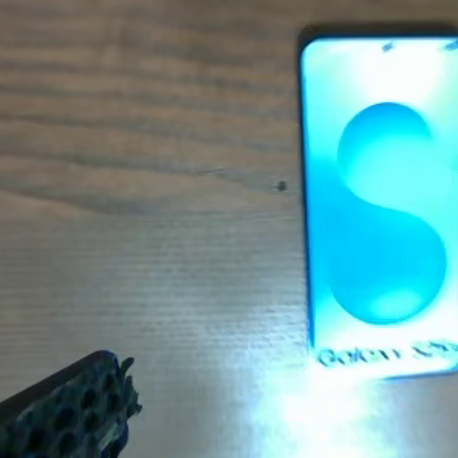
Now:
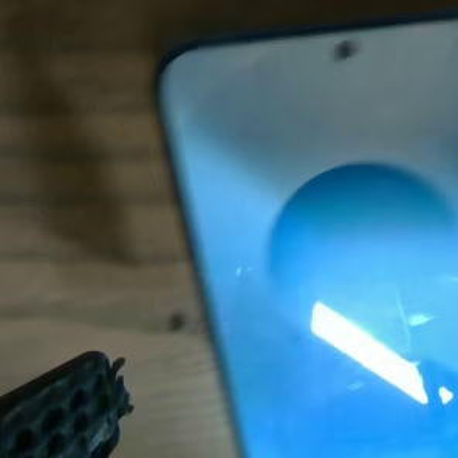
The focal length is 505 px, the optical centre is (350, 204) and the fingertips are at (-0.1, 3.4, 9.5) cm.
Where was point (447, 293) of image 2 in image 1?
[428, 179]
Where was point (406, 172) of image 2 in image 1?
[411, 109]
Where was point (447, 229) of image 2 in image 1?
[430, 145]
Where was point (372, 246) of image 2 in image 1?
[392, 148]
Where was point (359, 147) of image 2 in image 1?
[390, 94]
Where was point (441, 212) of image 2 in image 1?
[428, 134]
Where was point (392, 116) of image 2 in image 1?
[407, 80]
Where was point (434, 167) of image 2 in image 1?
[425, 109]
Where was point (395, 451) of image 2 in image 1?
[395, 276]
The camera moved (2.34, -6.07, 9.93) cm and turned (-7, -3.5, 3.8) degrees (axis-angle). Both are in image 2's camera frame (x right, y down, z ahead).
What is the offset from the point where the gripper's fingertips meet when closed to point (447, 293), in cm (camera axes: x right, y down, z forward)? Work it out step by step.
In image 1: (428, 179)
Lens distortion: small
Without the rotation = (428, 179) rotated by (7, 3.5, -3.8) degrees = (457, 110)
Disparity in y = 110 − 293 = -183 px
Pixels from centre = 110 − 204 = -94 px
Depth = (focal length × move down − pixels from centre × move ahead) ÷ disparity = (505 × (-6.07) − (-94) × 9.93) ÷ (-183) = (-3065.35 − (-933.42)) ÷ (-183) = -2131.93 ÷ (-183) = 11.6 cm
Right of the camera = (x − centre x) × depth ÷ focal length = (447 − 350) × 11.6 ÷ 505 = 2.2 cm
Down from the camera = (y − centre y) × depth ÷ focal length = (293 − 204) × 11.6 ÷ 505 = 2.0 cm
Offset = (right, down, depth) − fingertips = (2.2, 2.0, 11.6) − (-0.1, 3.4, 9.5) = (2.3, -1.4, 2.1) cm
Between the fingers? no
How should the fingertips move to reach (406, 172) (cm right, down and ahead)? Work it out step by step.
In image 1: (411, 109)
Lens distortion: small
Without the rotation = (411, 109) rotated by (7, 3.5, -3.8) degrees = (436, 37)
Disparity in y = 37 − 172 = -135 px
Pixels from centre = 37 − 204 = -167 px
Depth = (focal length × move down − pixels from centre × move ahead) ÷ disparity = (505 × (-6.07) − (-167) × 9.93) ÷ (-135) = (-3065.35 − (-1658.31)) ÷ (-135) = -1407.04 ÷ (-135) = 10.4 cm
Right of the camera = (x − centre x) × depth ÷ focal length = (406 − 350) × 10.4 ÷ 505 = 1.2 cm
Down from the camera = (y − centre y) × depth ÷ focal length = (172 − 204) × 10.4 ÷ 505 = -0.7 cm
Offset = (right, down, depth) − fingertips = (1.2, -0.7, 10.4) − (-0.1, 3.4, 9.5) = (1.3, -4.1, 0.9) cm
Between the fingers? no
